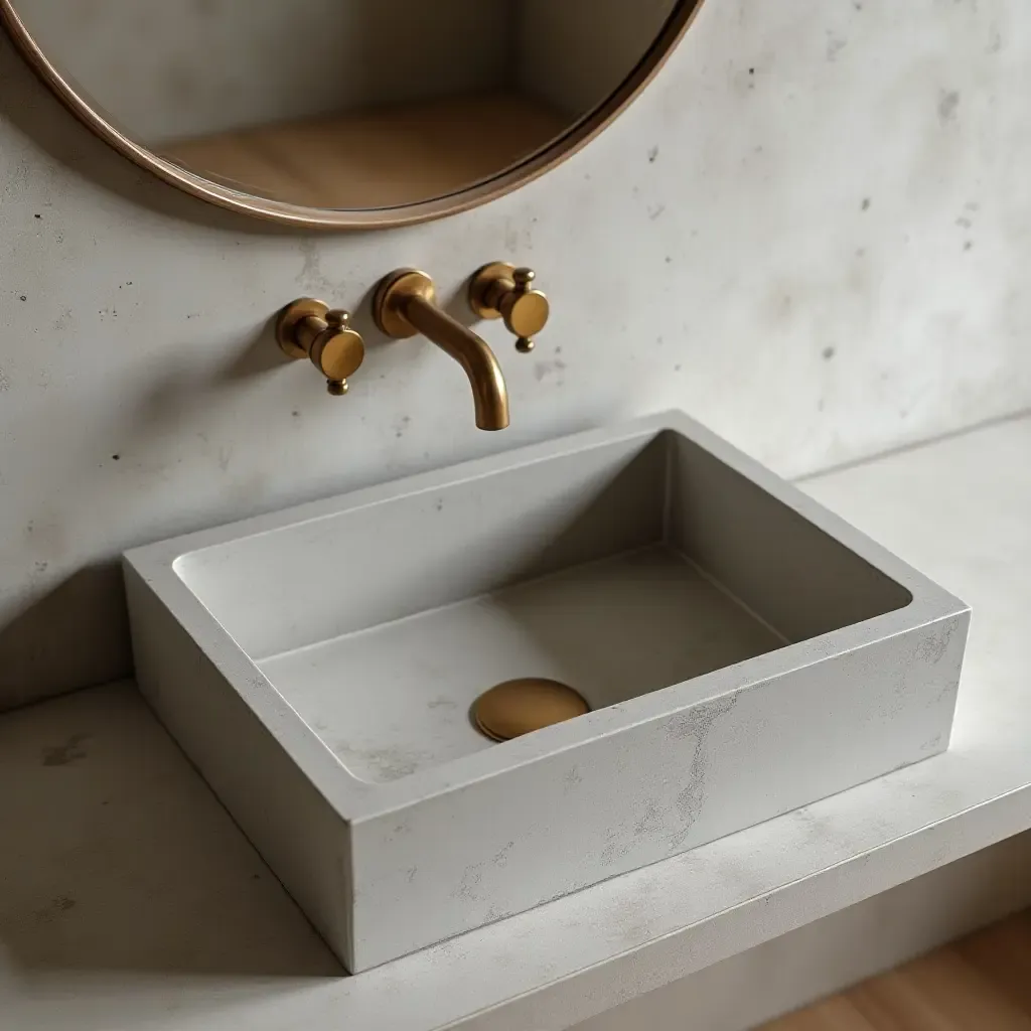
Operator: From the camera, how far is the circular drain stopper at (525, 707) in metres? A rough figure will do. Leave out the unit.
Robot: 1.3
